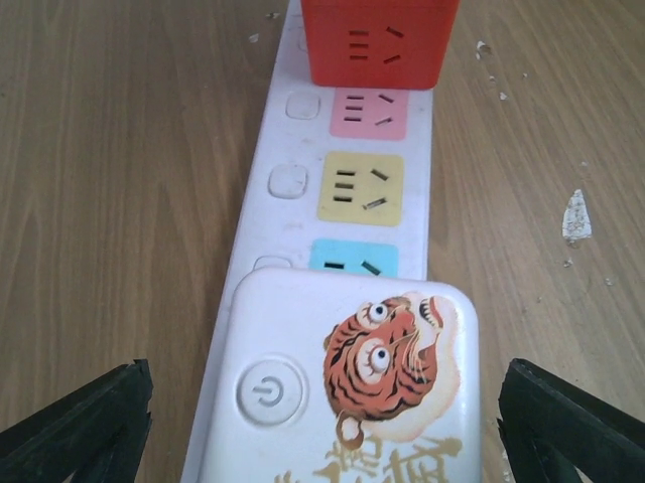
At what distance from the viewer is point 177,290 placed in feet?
0.61

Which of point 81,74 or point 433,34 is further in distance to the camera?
point 81,74

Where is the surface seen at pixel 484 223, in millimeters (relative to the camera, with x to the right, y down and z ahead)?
(78, -10, 189)

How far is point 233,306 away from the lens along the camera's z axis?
0.09 meters

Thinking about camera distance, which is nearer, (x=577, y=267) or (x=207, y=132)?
(x=577, y=267)

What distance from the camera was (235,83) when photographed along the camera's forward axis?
232mm

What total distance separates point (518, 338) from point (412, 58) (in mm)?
128

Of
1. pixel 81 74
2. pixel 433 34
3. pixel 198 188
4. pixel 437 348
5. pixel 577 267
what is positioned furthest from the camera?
pixel 81 74

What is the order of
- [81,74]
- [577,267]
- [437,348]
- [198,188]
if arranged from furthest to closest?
[81,74] → [198,188] → [577,267] → [437,348]

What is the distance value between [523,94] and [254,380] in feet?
0.70

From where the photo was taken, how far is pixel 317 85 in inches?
7.38

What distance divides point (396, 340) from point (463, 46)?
8.39 inches

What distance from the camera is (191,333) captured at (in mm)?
178

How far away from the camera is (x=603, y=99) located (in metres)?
0.21

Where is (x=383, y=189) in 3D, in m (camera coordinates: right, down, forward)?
(0.026, -0.023, 0.164)

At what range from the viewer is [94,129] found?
22.6cm

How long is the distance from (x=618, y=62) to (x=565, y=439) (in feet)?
0.78

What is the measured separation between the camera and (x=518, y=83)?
219mm

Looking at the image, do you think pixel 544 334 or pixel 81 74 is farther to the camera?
pixel 81 74

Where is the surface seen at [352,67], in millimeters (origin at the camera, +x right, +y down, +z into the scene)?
(14, -80, 177)

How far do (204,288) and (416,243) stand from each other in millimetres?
100

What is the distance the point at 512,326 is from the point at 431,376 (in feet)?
0.35

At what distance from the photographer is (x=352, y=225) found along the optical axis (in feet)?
0.52
